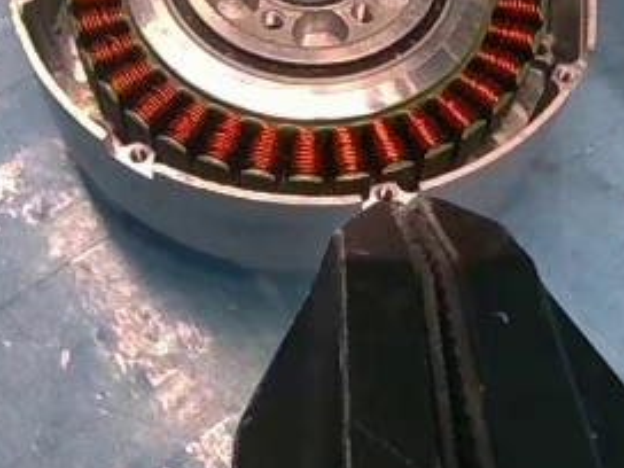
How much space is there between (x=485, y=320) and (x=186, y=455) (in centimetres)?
7.9

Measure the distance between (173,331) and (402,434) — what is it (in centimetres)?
8.8

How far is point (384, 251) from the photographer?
0.085 metres

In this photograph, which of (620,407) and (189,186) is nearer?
(620,407)

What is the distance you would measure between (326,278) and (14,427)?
79 millimetres

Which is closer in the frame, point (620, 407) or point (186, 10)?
point (620, 407)

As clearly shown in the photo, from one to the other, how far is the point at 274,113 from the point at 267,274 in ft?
0.102

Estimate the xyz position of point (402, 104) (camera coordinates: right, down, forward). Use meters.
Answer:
(0.014, -0.020, 0.137)

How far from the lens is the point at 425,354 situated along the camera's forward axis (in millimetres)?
73

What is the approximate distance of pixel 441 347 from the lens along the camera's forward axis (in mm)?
75

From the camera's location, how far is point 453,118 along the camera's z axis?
137 millimetres

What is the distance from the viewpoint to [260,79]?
0.136m

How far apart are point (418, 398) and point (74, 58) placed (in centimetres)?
9.6

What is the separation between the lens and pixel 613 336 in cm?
15.2

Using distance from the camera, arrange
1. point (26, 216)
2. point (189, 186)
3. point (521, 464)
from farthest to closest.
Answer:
point (26, 216) → point (189, 186) → point (521, 464)

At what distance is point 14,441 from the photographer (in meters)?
0.141

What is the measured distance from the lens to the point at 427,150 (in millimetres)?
135

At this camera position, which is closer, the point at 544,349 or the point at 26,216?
the point at 544,349

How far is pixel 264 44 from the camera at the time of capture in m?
0.138

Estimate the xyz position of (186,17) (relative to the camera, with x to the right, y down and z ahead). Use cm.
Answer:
(-2.0, -3.4, 14.0)

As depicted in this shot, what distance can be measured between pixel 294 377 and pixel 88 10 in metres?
0.088

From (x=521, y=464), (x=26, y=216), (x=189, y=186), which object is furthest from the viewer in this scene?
(x=26, y=216)

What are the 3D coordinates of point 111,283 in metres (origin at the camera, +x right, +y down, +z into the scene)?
(-0.033, 0.008, 0.152)
